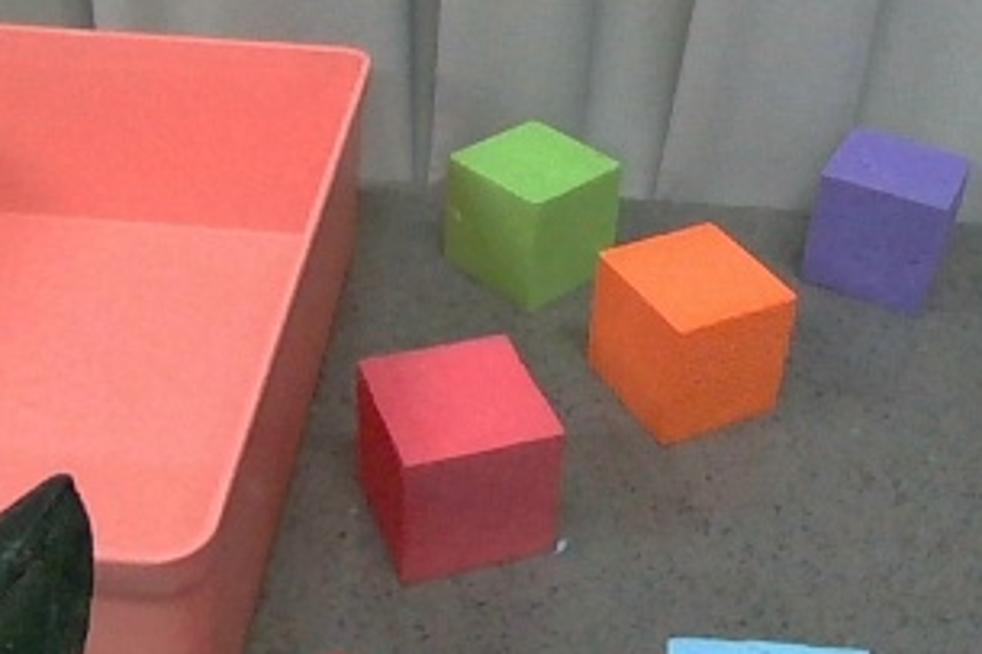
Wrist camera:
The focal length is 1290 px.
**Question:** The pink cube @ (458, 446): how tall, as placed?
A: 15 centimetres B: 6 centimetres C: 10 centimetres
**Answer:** B

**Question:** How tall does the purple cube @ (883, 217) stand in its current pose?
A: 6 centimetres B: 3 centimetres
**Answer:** A

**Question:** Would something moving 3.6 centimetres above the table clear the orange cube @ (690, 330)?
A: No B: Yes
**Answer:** A

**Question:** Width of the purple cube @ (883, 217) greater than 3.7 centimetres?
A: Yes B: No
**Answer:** A

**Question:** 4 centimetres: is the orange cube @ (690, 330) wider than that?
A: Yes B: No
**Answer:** A

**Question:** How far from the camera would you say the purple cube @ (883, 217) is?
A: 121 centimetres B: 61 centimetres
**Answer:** B

